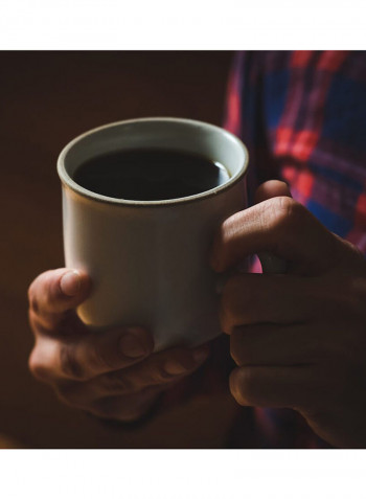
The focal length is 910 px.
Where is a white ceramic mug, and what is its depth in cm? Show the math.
Pixel: (152, 233)
Endpoints: (156, 118), (156, 348)
Apparent size = 348 - 118 = 230 px
Actual size ≈ 10.3 cm
Distance = focal length · actual size / apparent size = 910 · 10.3 / 230 = 40.8 cm
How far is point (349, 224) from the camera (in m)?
0.537
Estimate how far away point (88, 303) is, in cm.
43.0
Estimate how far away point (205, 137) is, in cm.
44.9
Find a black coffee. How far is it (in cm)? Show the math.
Pixel: (150, 175)
Endpoints: (74, 175), (228, 174)
Apparent size = √((228 - 74)² + (175 - 174)²) = 154 px
Actual size ≈ 7.5 cm
Distance = focal length · actual size / apparent size = 910 · 7.5 / 154 = 44.3 cm
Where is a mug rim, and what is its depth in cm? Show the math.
Pixel: (156, 202)
Endpoints: (58, 171), (248, 160)
Apparent size = √((248 - 58)² + (171 - 160)²) = 190 px
Actual size ≈ 8.4 cm
Distance = focal length · actual size / apparent size = 910 · 8.4 / 190 = 40.2 cm
